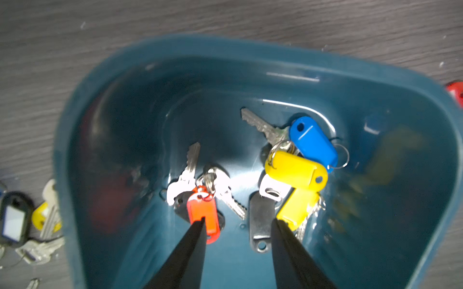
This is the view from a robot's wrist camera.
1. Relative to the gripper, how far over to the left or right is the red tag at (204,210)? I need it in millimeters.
left by 24
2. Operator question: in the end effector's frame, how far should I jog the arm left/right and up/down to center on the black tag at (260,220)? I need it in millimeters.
right by 22, down by 31
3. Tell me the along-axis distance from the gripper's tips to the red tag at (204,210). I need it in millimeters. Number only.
28
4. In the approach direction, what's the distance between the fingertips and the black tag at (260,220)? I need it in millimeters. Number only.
31
